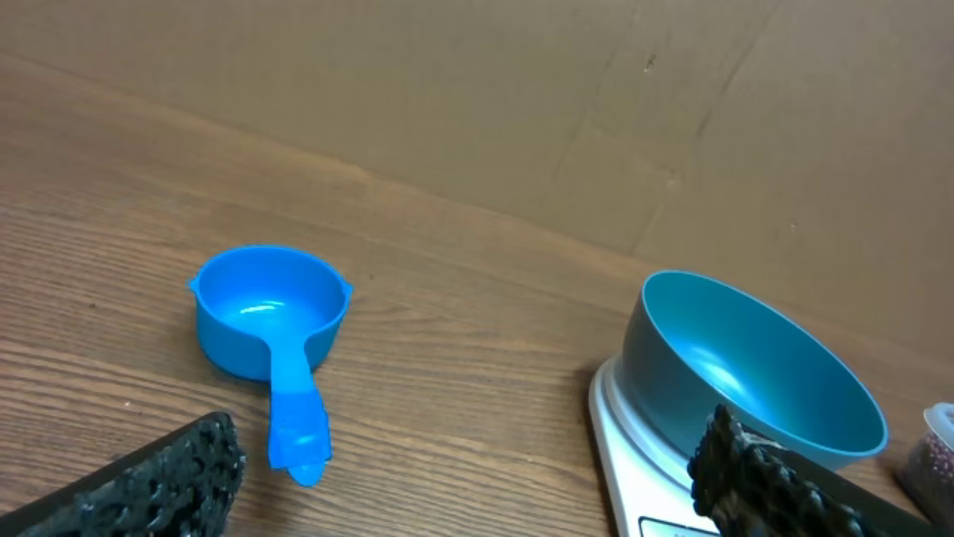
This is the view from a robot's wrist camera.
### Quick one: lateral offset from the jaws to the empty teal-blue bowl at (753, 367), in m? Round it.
Right by 0.22 m.

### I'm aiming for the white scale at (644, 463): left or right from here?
Right.

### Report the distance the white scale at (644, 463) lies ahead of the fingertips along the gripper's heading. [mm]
156 mm.

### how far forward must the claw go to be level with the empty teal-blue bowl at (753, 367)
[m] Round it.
0.25 m.

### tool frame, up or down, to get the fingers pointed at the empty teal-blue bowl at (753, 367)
Down.

